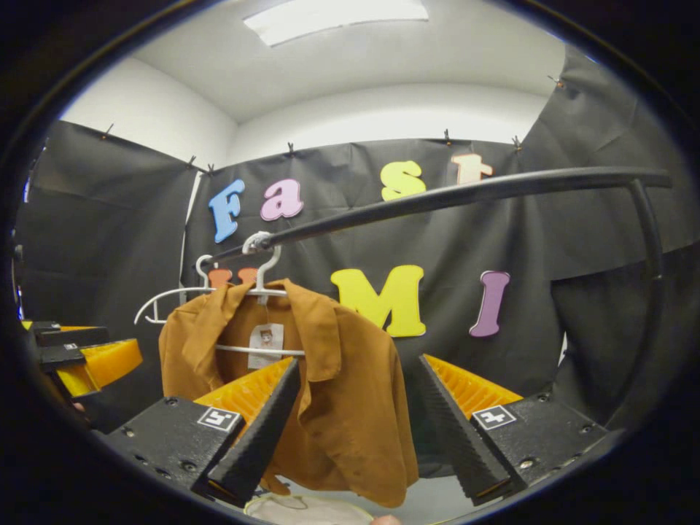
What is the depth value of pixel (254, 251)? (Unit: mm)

316

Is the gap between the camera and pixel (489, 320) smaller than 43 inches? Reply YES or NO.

YES

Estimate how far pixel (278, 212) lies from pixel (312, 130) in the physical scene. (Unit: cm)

110.6

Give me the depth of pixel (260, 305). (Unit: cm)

31.9

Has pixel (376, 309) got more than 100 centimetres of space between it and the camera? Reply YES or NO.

NO

